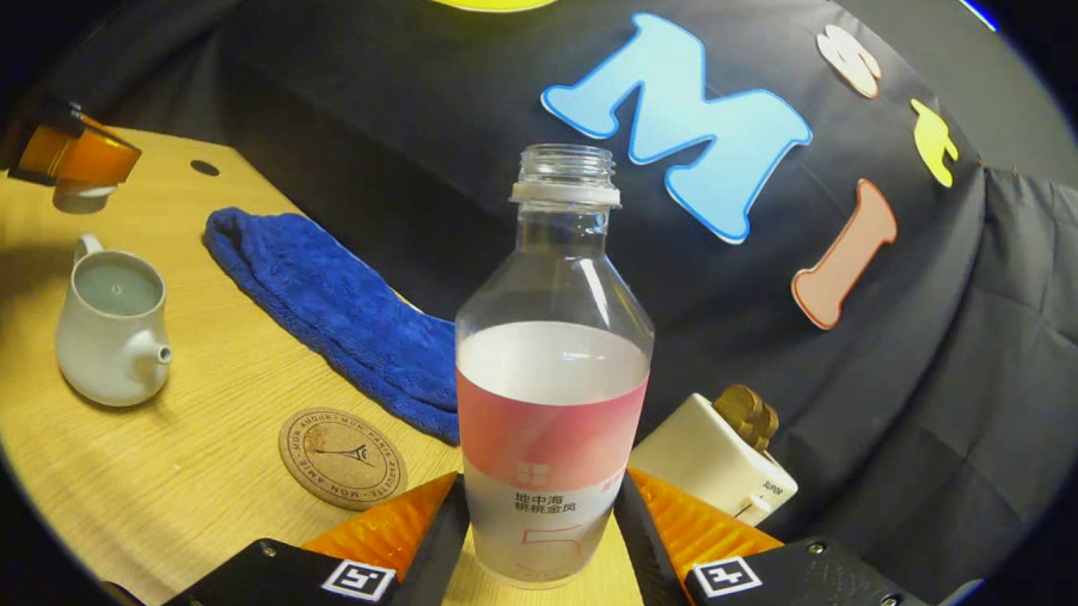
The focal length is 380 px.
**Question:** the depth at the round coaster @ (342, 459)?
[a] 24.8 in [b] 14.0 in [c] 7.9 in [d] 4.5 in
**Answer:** [c] 7.9 in

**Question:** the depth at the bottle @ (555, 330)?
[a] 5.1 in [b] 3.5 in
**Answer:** [b] 3.5 in

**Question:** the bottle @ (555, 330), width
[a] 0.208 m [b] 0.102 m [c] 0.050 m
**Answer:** [c] 0.050 m

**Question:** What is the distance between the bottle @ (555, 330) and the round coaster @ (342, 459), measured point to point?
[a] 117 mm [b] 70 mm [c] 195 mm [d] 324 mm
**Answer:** [c] 195 mm

